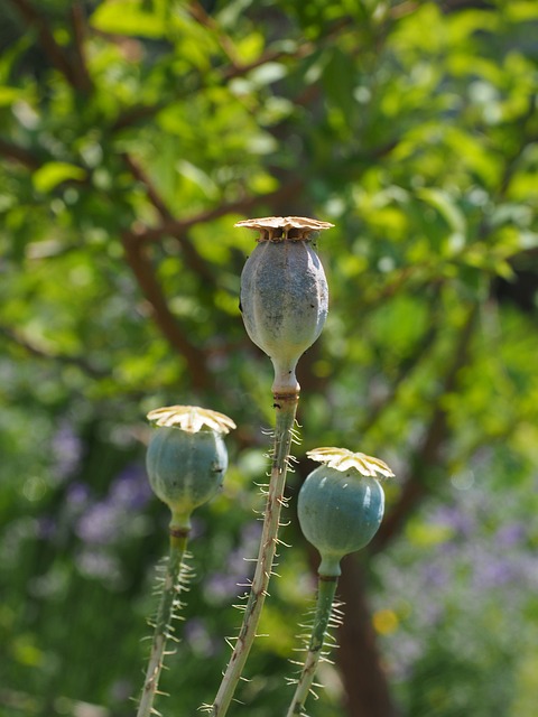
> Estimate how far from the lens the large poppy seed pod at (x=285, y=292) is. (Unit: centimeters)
49.8
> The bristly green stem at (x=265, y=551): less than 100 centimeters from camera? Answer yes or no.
Yes
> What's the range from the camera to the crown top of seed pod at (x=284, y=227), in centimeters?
49.9
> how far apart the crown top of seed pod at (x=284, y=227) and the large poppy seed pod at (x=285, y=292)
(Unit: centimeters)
2.0
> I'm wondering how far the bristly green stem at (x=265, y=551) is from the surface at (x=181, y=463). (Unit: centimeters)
5.8
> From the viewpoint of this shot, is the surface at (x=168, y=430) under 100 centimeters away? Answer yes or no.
Yes
